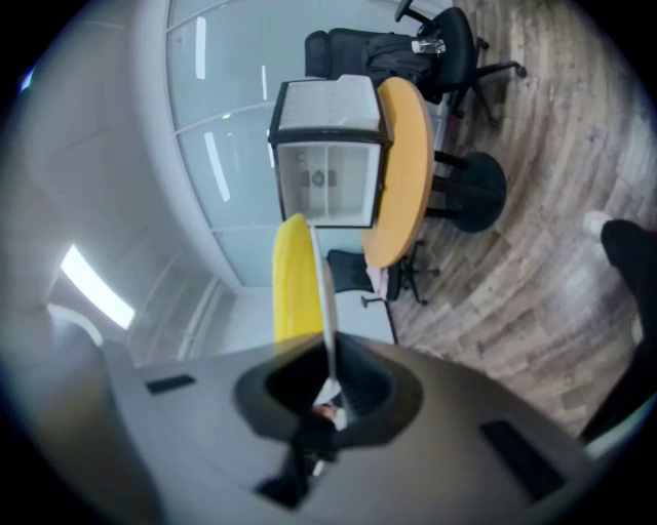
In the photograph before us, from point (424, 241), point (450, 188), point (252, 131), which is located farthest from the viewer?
point (424, 241)

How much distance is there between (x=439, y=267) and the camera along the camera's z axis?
1.180 meters

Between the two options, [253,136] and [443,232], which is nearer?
[253,136]

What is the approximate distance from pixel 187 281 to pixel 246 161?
2.263 m

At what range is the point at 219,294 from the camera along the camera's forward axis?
2.076m

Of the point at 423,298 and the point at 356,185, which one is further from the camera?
the point at 423,298

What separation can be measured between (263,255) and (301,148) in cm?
140.4

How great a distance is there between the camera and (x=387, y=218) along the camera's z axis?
0.609 metres

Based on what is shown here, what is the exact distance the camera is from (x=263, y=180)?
3.862 ft

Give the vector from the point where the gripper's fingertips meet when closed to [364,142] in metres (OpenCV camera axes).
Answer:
(0.132, -0.488, 0.379)

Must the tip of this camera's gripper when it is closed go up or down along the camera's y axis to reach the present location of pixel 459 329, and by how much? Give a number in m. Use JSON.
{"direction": "down", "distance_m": 0.473}

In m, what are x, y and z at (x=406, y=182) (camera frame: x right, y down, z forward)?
(0.239, -0.246, 0.435)

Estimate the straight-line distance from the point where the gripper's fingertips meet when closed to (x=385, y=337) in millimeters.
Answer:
2195

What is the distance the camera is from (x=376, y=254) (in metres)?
0.777

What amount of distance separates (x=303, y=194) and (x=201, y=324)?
227.3cm

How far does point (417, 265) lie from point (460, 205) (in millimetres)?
795

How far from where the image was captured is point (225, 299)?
2228mm

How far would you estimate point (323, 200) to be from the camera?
84.8cm

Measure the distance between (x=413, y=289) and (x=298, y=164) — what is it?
148.9 centimetres

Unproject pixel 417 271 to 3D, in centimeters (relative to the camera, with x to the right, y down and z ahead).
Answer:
(86.5, 12.2, 143.3)

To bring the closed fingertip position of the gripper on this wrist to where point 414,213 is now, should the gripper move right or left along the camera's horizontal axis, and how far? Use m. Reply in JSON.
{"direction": "right", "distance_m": 0.248}

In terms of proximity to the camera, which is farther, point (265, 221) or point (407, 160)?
point (265, 221)

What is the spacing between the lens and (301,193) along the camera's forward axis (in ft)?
2.687

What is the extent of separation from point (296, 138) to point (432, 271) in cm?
140.9

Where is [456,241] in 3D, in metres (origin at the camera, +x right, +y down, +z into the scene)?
(0.945, -0.133, 0.978)

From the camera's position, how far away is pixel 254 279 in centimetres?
211.8

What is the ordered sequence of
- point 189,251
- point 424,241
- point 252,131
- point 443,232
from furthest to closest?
1. point 189,251
2. point 424,241
3. point 443,232
4. point 252,131
